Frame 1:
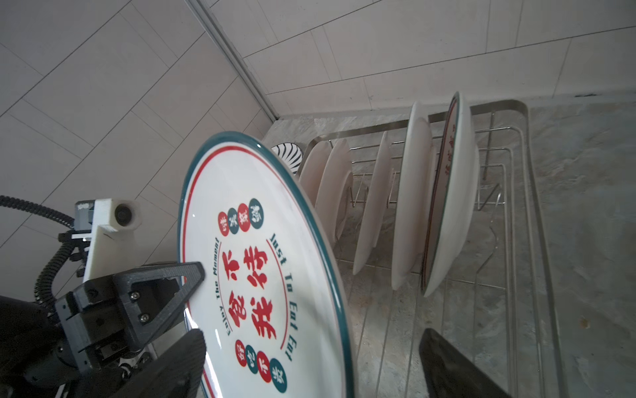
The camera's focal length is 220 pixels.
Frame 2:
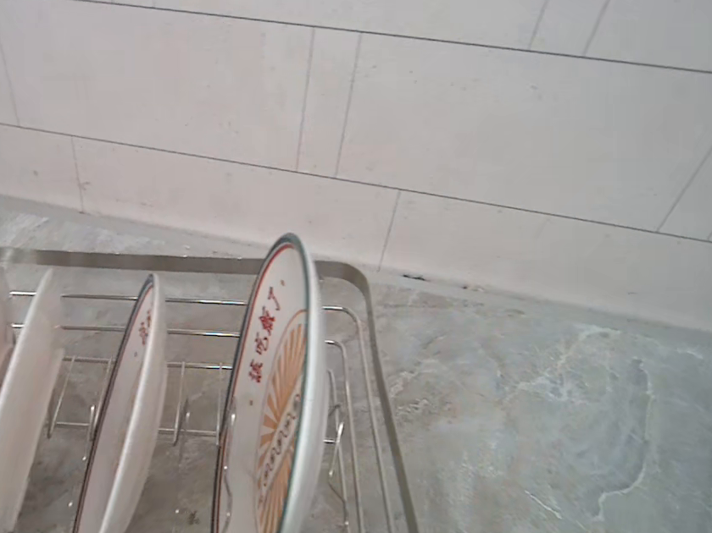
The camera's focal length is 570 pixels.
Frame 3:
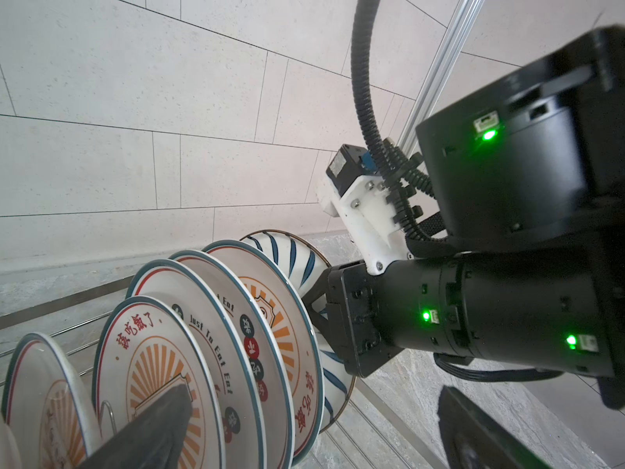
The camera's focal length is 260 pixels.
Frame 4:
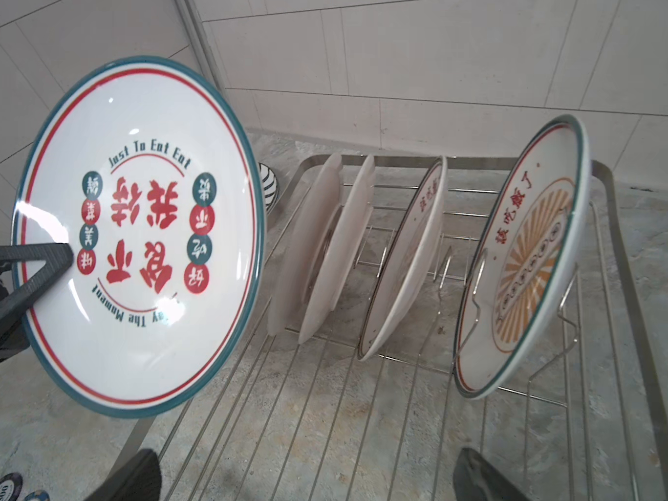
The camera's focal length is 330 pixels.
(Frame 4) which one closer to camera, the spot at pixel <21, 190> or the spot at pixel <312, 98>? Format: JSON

{"answer": "spot at pixel <21, 190>"}

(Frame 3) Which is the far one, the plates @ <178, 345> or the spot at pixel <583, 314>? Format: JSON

{"answer": "plates @ <178, 345>"}

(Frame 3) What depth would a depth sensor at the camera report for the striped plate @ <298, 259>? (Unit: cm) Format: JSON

{"answer_cm": 25.2}

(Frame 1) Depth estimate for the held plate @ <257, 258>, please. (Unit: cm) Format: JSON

{"answer_cm": 14.1}

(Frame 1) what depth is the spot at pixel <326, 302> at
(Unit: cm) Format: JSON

{"answer_cm": 8.5}

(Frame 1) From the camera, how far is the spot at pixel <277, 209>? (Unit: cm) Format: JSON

{"answer_cm": 11.6}

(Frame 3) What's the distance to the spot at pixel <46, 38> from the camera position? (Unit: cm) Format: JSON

{"answer_cm": 29.5}

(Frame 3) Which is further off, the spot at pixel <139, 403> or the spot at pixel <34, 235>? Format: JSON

{"answer": "spot at pixel <34, 235>"}

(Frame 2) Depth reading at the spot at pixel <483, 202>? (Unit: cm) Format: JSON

{"answer_cm": 57.7}

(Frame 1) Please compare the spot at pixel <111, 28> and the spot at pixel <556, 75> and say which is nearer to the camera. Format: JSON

{"answer": "spot at pixel <556, 75>"}

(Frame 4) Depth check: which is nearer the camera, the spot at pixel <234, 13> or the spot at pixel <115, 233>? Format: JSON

{"answer": "spot at pixel <115, 233>"}

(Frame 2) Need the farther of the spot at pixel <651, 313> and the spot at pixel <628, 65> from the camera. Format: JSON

{"answer": "spot at pixel <651, 313>"}

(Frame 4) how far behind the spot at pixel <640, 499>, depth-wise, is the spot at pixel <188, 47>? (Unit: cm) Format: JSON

{"answer_cm": 45.3}

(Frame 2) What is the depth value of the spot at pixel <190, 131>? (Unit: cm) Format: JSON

{"answer_cm": 55.3}

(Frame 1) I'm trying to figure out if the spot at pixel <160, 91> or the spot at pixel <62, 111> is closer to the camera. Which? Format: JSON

{"answer": "spot at pixel <62, 111>"}

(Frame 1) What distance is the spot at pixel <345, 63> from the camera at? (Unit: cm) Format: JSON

{"answer_cm": 53.2}

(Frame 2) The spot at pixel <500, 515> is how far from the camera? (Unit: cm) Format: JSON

{"answer_cm": 42.4}

